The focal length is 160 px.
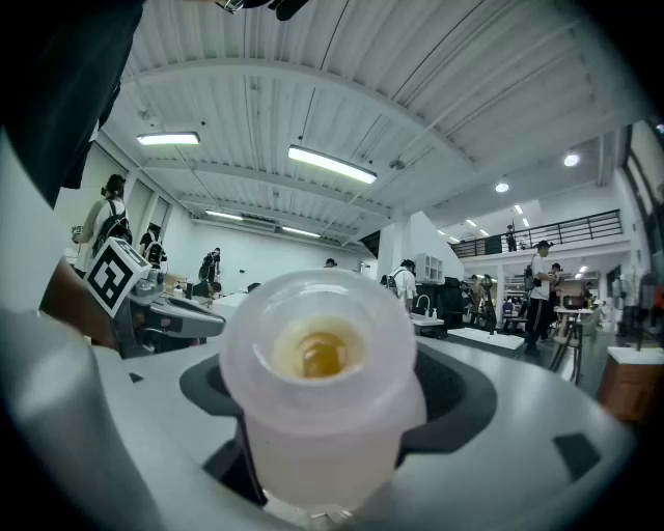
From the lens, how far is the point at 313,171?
2.450m

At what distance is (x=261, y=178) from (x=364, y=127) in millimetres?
1974

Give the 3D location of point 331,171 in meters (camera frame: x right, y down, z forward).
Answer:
(-0.032, -1.513, 2.407)

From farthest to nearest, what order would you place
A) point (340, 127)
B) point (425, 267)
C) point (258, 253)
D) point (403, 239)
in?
point (258, 253) → point (425, 267) → point (403, 239) → point (340, 127)

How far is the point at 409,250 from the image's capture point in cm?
277.3

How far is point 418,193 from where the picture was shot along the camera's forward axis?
2427 mm

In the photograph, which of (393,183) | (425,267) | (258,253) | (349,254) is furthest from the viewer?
(349,254)

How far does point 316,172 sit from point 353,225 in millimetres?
2319

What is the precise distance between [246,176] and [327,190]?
154.2 cm

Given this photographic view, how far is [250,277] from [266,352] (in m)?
5.887

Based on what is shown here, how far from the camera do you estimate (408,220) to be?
2.880 meters

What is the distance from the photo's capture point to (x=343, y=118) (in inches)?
55.23

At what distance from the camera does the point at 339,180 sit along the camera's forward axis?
2.611m

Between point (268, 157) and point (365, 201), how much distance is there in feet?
6.598

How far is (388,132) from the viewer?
1.475m

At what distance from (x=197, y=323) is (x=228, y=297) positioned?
10.235 ft

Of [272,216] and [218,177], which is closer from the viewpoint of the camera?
[218,177]

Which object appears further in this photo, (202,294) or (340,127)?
(202,294)

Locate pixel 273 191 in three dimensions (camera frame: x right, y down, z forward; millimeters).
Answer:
(-1333, -1576, 3192)

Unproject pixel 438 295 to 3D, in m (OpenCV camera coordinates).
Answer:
(1.629, 0.512, 2.149)

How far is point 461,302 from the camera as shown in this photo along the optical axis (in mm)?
2033

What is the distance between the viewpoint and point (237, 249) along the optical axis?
16.662 ft

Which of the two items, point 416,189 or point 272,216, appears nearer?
point 416,189
